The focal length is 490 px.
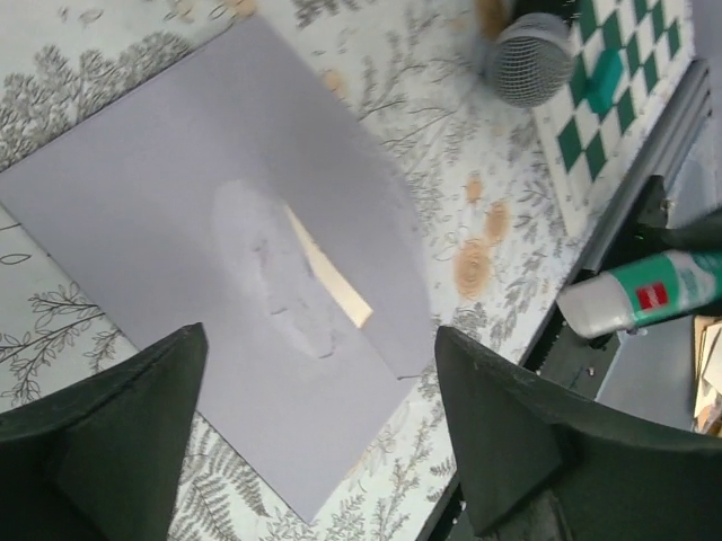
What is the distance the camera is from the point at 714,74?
654 mm

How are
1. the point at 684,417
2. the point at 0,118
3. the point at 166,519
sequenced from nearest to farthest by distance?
the point at 166,519 < the point at 0,118 < the point at 684,417

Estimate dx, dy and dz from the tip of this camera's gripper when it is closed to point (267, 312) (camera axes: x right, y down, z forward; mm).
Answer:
(-31, 0, 77)

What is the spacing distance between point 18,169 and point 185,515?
0.513ft

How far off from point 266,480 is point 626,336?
47.2 centimetres

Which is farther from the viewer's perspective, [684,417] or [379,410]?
[684,417]

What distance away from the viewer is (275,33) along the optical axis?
0.213 m

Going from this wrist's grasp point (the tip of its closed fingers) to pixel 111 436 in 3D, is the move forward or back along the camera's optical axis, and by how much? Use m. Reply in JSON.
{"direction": "back", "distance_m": 0.074}

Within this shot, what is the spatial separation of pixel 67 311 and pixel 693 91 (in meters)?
0.723

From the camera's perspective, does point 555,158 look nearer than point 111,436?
No

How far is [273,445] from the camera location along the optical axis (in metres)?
0.236

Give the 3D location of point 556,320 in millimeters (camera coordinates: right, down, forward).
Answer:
(172, 45, 443)

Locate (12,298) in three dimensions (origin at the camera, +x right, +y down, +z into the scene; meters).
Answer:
(-0.117, 0.009, 0.153)

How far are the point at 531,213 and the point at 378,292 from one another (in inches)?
6.94

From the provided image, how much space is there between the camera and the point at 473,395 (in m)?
0.104

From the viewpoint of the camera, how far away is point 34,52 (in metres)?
0.150

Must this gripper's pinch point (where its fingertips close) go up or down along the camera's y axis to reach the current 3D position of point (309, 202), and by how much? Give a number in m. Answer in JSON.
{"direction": "up", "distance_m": 0.053}

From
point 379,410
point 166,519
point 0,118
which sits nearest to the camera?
point 166,519

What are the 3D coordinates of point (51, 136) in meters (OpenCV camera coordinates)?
(-0.105, -0.045, 0.156)

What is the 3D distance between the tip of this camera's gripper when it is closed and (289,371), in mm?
97

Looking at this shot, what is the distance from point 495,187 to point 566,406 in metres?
0.278

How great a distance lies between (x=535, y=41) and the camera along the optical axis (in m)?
0.288

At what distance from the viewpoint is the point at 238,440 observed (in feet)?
0.726

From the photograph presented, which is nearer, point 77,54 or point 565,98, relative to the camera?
point 77,54

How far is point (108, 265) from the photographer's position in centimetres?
17.3

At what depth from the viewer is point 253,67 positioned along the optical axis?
207mm

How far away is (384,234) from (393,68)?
0.091 m
